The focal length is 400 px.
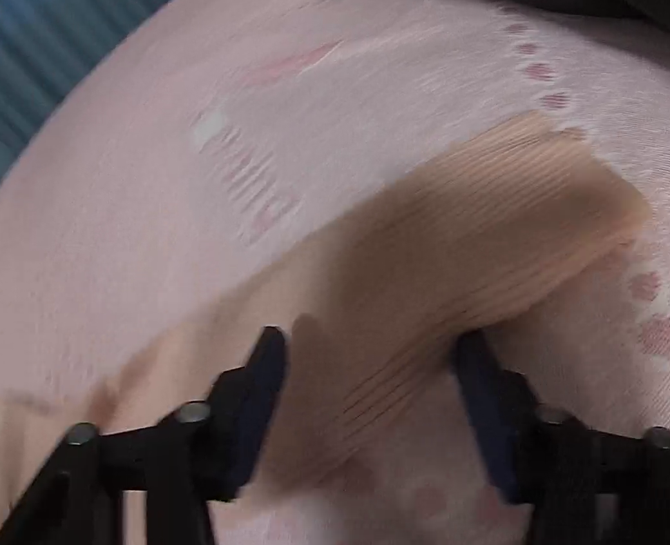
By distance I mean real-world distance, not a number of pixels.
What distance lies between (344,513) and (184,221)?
18.7cm

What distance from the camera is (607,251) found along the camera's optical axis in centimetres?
10.5

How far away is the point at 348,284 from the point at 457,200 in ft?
0.166

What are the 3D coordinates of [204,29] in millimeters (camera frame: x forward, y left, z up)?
(485, 202, 349)

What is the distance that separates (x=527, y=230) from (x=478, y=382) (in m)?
0.058

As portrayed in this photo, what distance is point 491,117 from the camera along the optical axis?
15.6 cm

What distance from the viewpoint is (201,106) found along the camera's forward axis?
316 mm

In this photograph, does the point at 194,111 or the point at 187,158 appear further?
the point at 194,111

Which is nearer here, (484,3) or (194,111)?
(484,3)

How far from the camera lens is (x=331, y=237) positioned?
16.1 cm

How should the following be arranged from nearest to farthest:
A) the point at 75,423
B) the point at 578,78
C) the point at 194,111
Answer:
1. the point at 578,78
2. the point at 75,423
3. the point at 194,111

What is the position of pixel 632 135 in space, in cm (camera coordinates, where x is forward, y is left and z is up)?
(11.7, -11.7, 5.2)

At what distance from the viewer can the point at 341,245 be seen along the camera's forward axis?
15.7 cm

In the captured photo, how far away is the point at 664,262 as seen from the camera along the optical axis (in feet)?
0.308

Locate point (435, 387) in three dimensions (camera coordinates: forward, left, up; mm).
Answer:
(115, -30, -36)

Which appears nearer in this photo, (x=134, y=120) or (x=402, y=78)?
(x=402, y=78)

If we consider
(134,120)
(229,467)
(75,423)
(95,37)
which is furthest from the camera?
(95,37)

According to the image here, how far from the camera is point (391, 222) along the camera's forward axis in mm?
150

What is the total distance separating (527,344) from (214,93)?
32.1cm

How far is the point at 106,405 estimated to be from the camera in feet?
0.596

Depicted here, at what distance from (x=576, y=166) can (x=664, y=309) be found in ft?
0.200

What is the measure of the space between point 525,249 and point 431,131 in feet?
0.261

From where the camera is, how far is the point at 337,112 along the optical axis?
211mm
